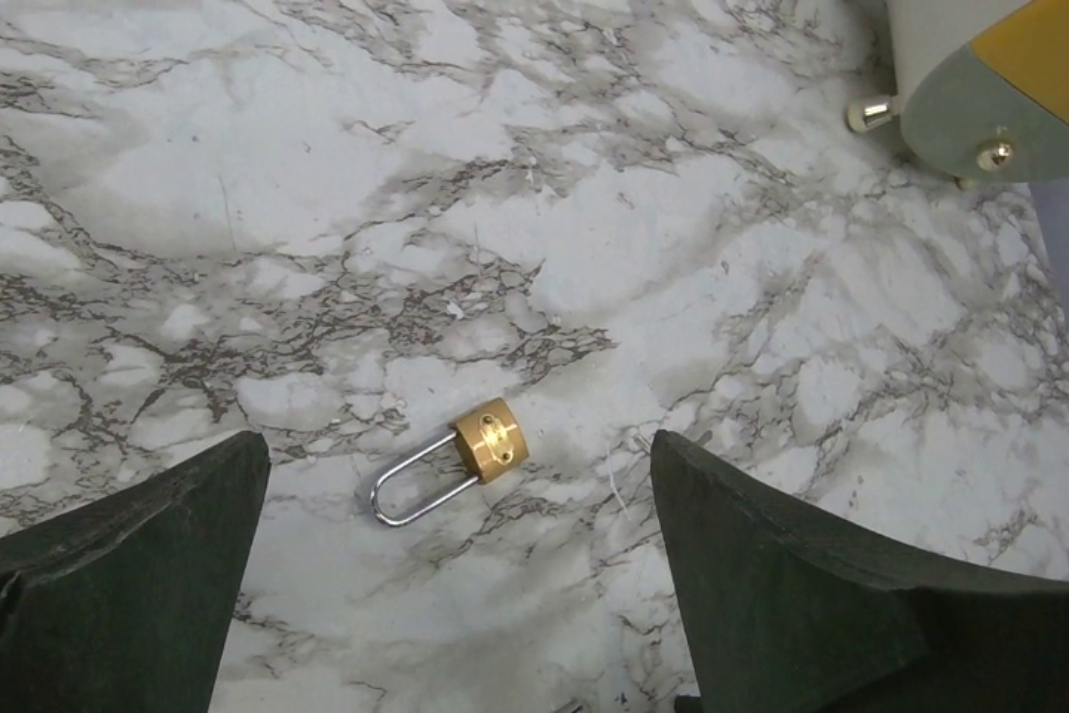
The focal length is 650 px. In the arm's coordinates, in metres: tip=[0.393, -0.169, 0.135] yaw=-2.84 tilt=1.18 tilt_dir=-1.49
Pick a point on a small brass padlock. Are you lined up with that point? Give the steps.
Small brass padlock: pixel (484, 434)
Going straight down, the gripper lands at: (324, 481)
Error right in the picture ≈ 0.063 m
Error up in the picture ≈ 0.021 m
Picture right, in the arm's axes = (cos(yaw), sin(yaw)) = (cos(-2.84), sin(-2.84)) = (-0.955, -0.297)
Picture up, in the arm's axes = (-sin(yaw), cos(yaw)) = (0.297, -0.955)
Move = error right * picture right + error up * picture up = 0.063 * (-0.955, -0.297) + 0.021 * (0.297, -0.955) = (-0.054, -0.039) m
New position = tip + move = (0.393, -0.169) + (-0.054, -0.039) = (0.339, -0.208) m
Distance to move = sqrt((-0.054)^2 + (-0.039)^2) = 0.067 m
Lined up (within 0.02 m)? 0.067 >= 0.02, so no
